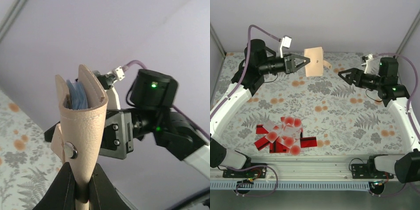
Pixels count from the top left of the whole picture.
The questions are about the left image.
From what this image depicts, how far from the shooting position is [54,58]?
2.348ft

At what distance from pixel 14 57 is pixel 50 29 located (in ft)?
0.643

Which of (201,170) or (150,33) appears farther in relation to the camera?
(150,33)

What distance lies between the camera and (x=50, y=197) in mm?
59

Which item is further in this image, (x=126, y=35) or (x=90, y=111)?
(x=126, y=35)

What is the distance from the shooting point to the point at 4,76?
76.4 cm

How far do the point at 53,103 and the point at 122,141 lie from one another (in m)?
0.564

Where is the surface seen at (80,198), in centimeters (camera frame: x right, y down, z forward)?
(-1.1, 4.0, 7.9)

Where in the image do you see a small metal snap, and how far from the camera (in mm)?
(69, 150), 71 mm

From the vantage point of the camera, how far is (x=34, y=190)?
532 mm

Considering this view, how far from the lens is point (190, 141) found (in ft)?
1.096

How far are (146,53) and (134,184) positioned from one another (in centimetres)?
54.2

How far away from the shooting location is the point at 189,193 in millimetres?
809

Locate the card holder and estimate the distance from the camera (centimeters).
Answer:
(85,127), 6.8 centimeters

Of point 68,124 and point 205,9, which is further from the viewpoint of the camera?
point 205,9

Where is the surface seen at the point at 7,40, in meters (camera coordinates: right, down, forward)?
(-0.394, -0.261, 0.718)

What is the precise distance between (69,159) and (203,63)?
68.6cm

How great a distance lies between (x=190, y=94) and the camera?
2.266ft

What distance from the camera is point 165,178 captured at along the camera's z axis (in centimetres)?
80.4
